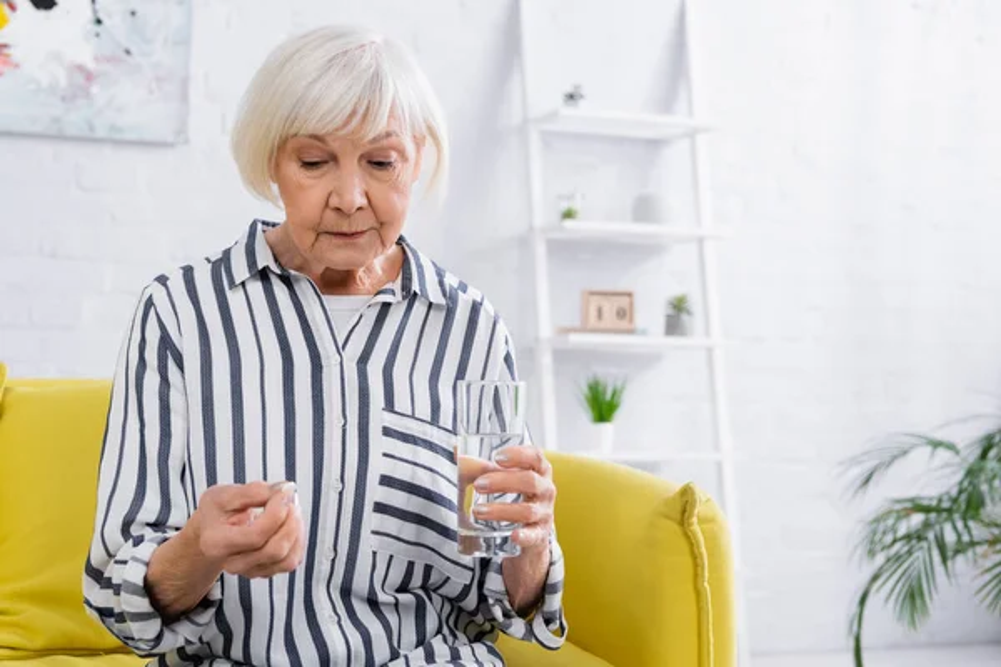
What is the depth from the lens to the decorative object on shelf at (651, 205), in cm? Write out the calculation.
Edges: (632, 207), (666, 207)
Real size parallel to the image plane ≈ 9.5 cm
Apparent size = 666 − 632 = 34 px
Focal length ≈ 1280 px
Distance from the camera = focal length × real size / apparent size = 1280 × 9.5 / 34 = 357.6 cm
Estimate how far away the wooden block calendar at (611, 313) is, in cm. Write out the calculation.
Edges: (581, 311), (634, 311)
Real size parallel to the image plane ≈ 14.2 cm
Apparent size = 634 − 581 = 53 px
Distance from the camera = focal length × real size / apparent size = 1280 × 14.2 / 53 = 342.9 cm
